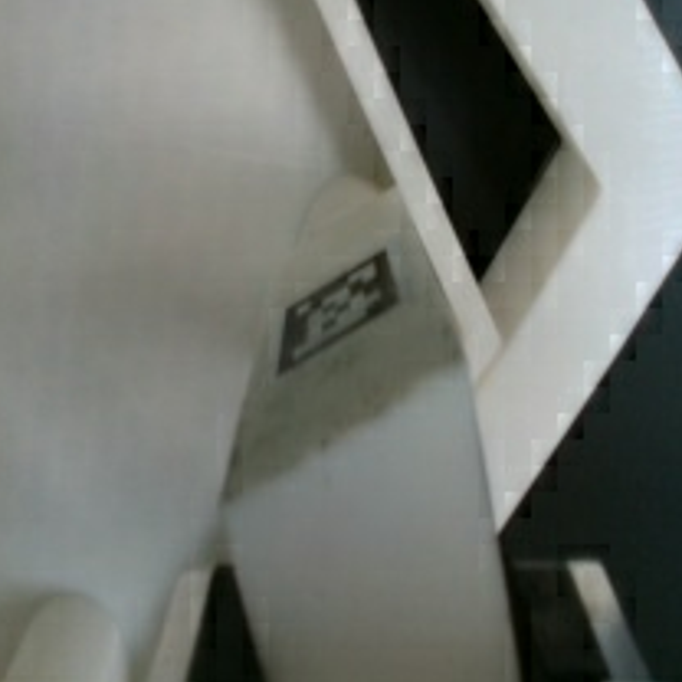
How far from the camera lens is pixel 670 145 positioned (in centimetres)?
11.5

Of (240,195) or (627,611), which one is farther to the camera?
(627,611)

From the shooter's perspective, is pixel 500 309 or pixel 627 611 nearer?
pixel 500 309

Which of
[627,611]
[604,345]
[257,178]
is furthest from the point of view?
[627,611]

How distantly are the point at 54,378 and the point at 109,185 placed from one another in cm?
3.3

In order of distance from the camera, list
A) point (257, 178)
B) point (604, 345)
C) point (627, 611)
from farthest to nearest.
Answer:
1. point (627, 611)
2. point (257, 178)
3. point (604, 345)

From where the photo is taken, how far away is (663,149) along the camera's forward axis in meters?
0.115

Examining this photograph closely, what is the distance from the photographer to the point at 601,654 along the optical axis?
0.229 ft

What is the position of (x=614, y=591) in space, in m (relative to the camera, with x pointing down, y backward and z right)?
(0.046, -0.168, 0.089)

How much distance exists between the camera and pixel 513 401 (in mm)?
128

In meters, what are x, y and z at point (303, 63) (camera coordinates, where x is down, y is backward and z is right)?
(-0.042, -0.138, -0.010)

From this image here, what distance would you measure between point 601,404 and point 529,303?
1.85 inches

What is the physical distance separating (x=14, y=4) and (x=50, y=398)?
0.196 feet

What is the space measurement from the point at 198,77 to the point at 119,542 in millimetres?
83

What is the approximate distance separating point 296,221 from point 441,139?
0.042 m

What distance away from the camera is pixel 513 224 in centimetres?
14.0

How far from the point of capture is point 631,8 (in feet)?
0.361

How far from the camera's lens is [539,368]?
0.416 feet

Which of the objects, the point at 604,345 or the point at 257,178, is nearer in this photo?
the point at 604,345

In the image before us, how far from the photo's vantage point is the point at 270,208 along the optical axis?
0.483ft

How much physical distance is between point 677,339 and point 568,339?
0.048 meters

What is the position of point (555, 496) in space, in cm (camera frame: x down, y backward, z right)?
(2.7, -16.1, 6.7)

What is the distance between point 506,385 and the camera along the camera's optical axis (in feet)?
0.420
